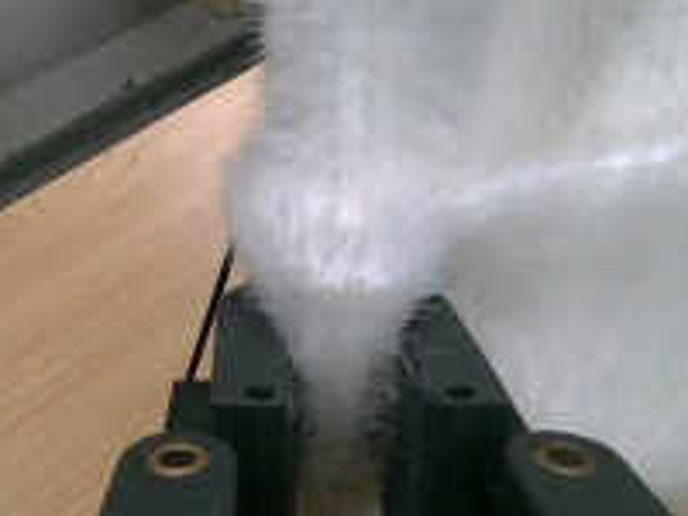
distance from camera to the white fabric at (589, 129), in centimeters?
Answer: 12.1
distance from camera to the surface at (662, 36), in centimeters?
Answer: 12.1
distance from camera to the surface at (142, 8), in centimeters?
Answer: 174.9
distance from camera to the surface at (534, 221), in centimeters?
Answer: 11.9
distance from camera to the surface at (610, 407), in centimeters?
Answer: 16.4
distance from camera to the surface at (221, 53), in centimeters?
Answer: 162.3
